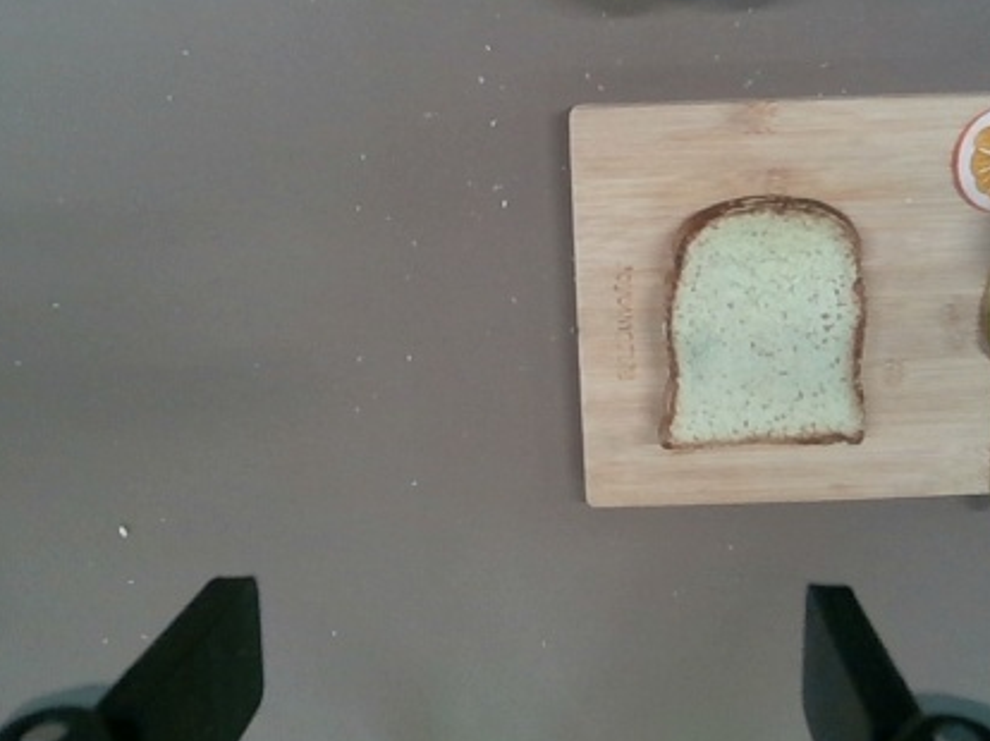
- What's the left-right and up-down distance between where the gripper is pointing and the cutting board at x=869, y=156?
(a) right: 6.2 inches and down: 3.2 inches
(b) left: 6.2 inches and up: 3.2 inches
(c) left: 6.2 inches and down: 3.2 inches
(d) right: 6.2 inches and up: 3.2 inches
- d
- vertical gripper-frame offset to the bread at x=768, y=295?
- up: 0.2 inches
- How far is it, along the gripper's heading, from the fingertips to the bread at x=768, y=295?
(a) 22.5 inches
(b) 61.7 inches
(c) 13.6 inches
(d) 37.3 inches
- c
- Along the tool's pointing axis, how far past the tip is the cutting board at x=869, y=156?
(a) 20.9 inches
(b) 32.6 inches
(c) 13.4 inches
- c
